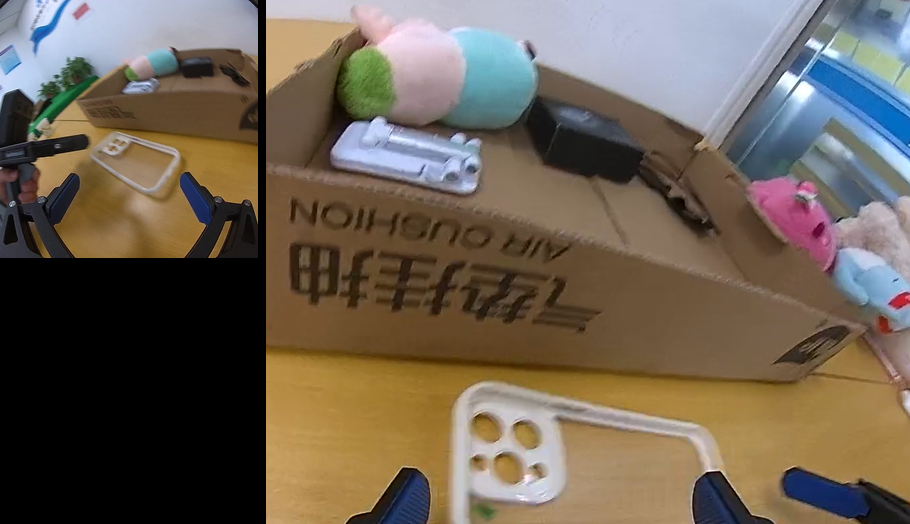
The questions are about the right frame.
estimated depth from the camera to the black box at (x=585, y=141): 39.0 centimetres
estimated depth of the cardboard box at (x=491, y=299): 15.9 centimetres
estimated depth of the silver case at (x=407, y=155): 26.6 centimetres
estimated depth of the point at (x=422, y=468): 13.6 centimetres
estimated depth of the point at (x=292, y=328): 13.5 centimetres
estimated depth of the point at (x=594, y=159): 40.6 centimetres
